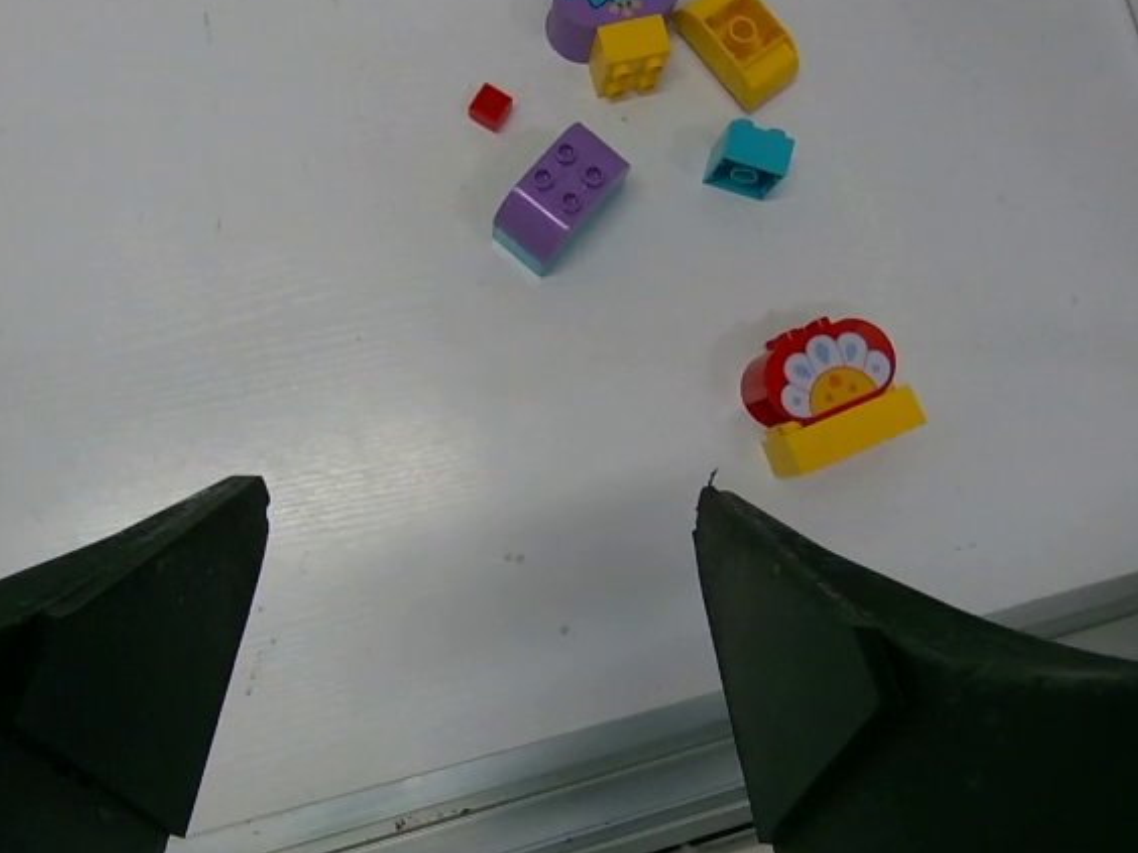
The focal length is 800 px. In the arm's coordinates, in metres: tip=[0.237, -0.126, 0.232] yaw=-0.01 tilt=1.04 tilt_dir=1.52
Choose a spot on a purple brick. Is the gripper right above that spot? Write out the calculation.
Purple brick: pixel (578, 174)
Where the gripper would land: (462, 522)
Offset right in the image: about 0.047 m
Offset up in the image: about 0.151 m
Image right, in the arm's axes = (cos(yaw), sin(yaw)) = (cos(-0.01), sin(-0.01)) = (1.000, -0.010)
Image up, in the arm's axes = (-sin(yaw), cos(yaw)) = (0.010, 1.000)
Move = offset right * image right + offset up * image up = 0.047 * (1.000, -0.010) + 0.151 * (0.010, 1.000) = (0.049, 0.151) m
Target = tip + move = (0.237, -0.126) + (0.049, 0.151) = (0.286, 0.025) m
Distance to move = sqrt(0.049^2 + 0.151^2) = 0.159 m
Lined up (within 0.02 m)? 0.159 >= 0.02, so no
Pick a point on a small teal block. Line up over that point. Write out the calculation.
Small teal block: pixel (747, 164)
Where the gripper would land: (462, 522)
Offset right in the image: about 0.127 m
Offset up in the image: about 0.163 m
Image right, in the arm's axes = (cos(yaw), sin(yaw)) = (cos(-0.01), sin(-0.01)) = (1.000, -0.010)
Image up, in the arm's axes = (-sin(yaw), cos(yaw)) = (0.010, 1.000)
Move = offset right * image right + offset up * image up = 0.127 * (1.000, -0.010) + 0.163 * (0.010, 1.000) = (0.129, 0.162) m
Target = tip + move = (0.237, -0.126) + (0.129, 0.162) = (0.366, 0.036) m
Distance to move = sqrt(0.129^2 + 0.162^2) = 0.207 m
Already lined up (within 0.02 m)? 0.207 >= 0.02, so no
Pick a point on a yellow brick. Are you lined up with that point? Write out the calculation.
Yellow brick: pixel (632, 51)
Where the gripper would land: (462, 522)
Offset right in the image: about 0.074 m
Offset up in the image: about 0.216 m
Image right, in the arm's axes = (cos(yaw), sin(yaw)) = (cos(-0.01), sin(-0.01)) = (1.000, -0.010)
Image up, in the arm's axes = (-sin(yaw), cos(yaw)) = (0.010, 1.000)
Move = offset right * image right + offset up * image up = 0.074 * (1.000, -0.010) + 0.216 * (0.010, 1.000) = (0.076, 0.215) m
Target = tip + move = (0.237, -0.126) + (0.076, 0.215) = (0.313, 0.089) m
Distance to move = sqrt(0.076^2 + 0.215^2) = 0.228 m
Lined up (within 0.02 m)? 0.228 >= 0.02, so no
